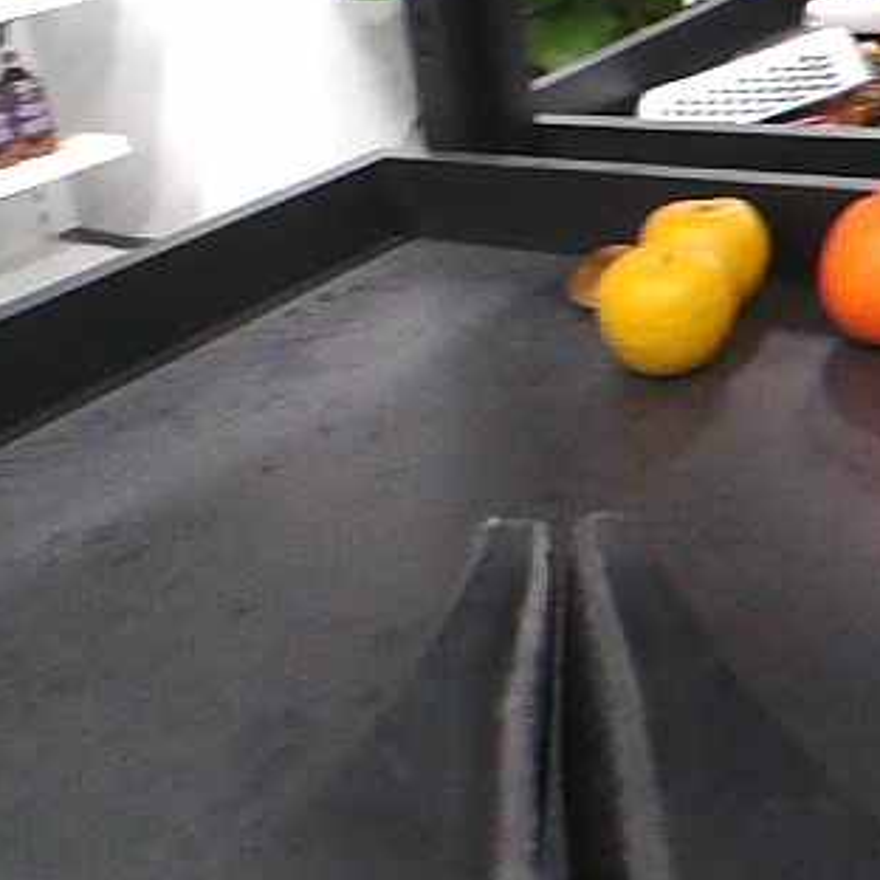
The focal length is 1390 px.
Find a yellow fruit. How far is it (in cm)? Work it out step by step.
Location: (664, 311)
Edges: (599, 310), (737, 310)
Size in pixels = 737 - 599 = 138 px
Real size ≈ 8.4 cm
Depth = focal length × real size / size in pixels = 1390 × 8.4 / 138 = 84.6 cm
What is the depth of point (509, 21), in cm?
113.4
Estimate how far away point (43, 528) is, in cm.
75.4
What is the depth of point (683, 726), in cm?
8.4
